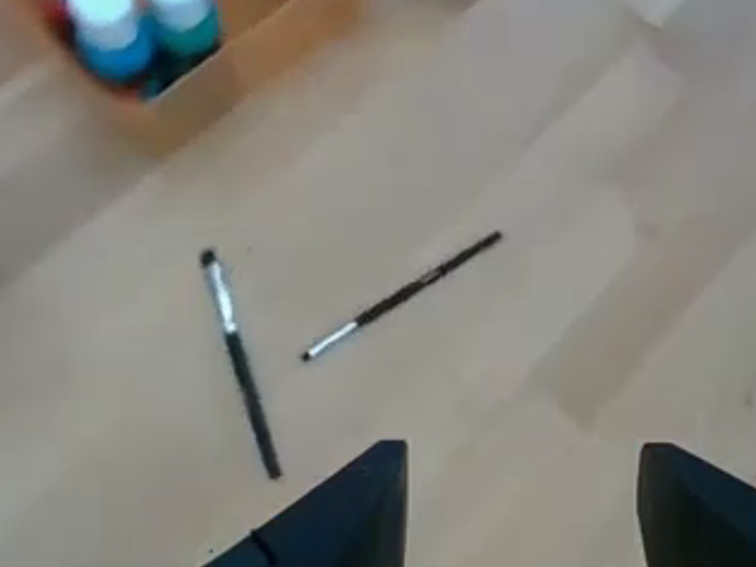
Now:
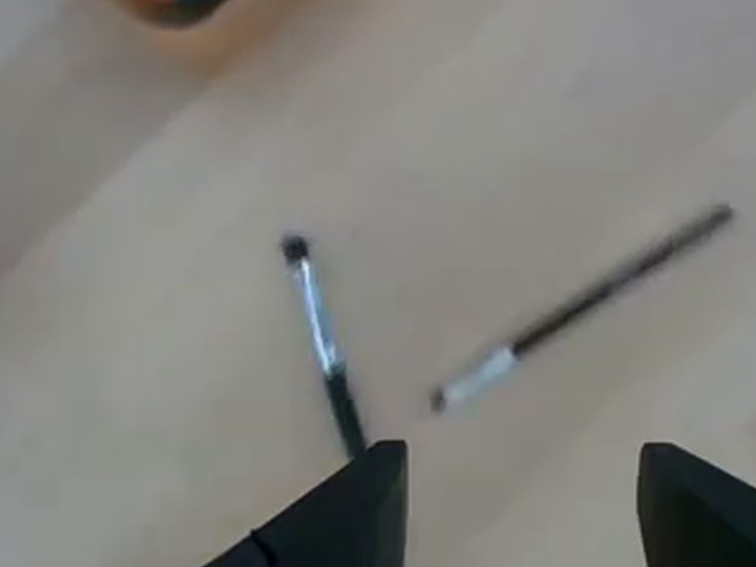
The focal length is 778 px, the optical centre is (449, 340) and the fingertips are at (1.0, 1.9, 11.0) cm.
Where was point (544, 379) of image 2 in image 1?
[380, 342]
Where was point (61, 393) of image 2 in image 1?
[44, 356]
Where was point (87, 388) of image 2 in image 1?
[62, 353]
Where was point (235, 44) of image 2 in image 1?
[174, 139]
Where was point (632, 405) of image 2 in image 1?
[446, 361]
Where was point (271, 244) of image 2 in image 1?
[193, 255]
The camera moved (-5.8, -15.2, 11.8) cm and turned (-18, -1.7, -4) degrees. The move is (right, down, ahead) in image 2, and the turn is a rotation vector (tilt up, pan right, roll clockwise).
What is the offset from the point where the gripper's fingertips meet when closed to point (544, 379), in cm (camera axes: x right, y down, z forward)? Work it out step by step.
Match in image 1: (380, 342)
Lens distortion: small
Without the rotation = (380, 342) rotated by (18, 1.7, 4) degrees = (409, 86)
Shift in y = 86 - 379 = -293 px
Pixels from centre = 86 - 340 = -254 px
Depth = (focal length × move down - pixels from centre × move ahead) / shift = (778 × (-15.2) - (-254) × 11.8) / (-293) = (-11825.6 - (-2997.2)) / (-293) = -8828.4 / (-293) = 30.1 cm
Right of the camera = (x - centre x) × depth / focal length = (544 - 449) × 30.1 / 778 = 3.7 cm
Down from the camera = (y - centre y) × depth / focal length = (379 - 340) × 30.1 / 778 = 1.5 cm
From the fingertips = (right, down, depth) - fingertips = (3.7, 1.5, 30.1) - (1.0, 1.9, 11.0) = (2.7, -0.4, 19.1) cm
Between the fingers? no
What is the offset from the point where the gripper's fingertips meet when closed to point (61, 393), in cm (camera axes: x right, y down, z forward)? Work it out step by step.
Match in image 1: (44, 356)
Lens distortion: small
Without the rotation = (44, 356) rotated by (18, 1.7, 4) degrees = (62, 77)
Shift in y = 77 - 393 = -316 px
Pixels from centre = 77 - 340 = -263 px
Depth = (focal length × move down - pixels from centre × move ahead) / shift = (778 × (-15.2) - (-263) × 11.8) / (-316) = (-11825.6 - (-3103.4)) / (-316) = -8722.2 / (-316) = 27.6 cm
Right of the camera ≈ -14.0 cm
Down from the camera ≈ 1.9 cm
From the fingertips = (right, down, depth) - fingertips = (-14.0, 1.9, 27.6) - (1.0, 1.9, 11.0) = (-15.0, 0.0, 16.6) cm
Between the fingers? no
